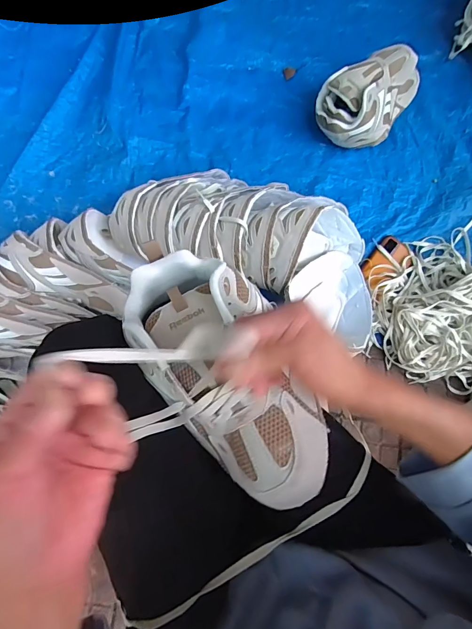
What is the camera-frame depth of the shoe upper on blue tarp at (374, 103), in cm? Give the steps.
Edge pixels: (317, 95), (416, 95)
Real size across the line of sight ≈ 20.8 cm
Size in pixels = 416 − 317 = 99 px
Focal length ≈ 360 px
Distance from the camera = focal length × real size ÷ size in pixels = 360 × 20.8 ÷ 99 = 75.6 cm
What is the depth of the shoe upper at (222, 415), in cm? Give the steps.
Edge pixels: (163, 258), (295, 508)
Real size across the line of sight ≈ 25.2 cm
Size in pixels = √((295 − 163)² + (508 − 258)²) = 283 px
Distance from the camera = focal length × real size ÷ size in pixels = 360 × 25.2 ÷ 283 = 32.1 cm
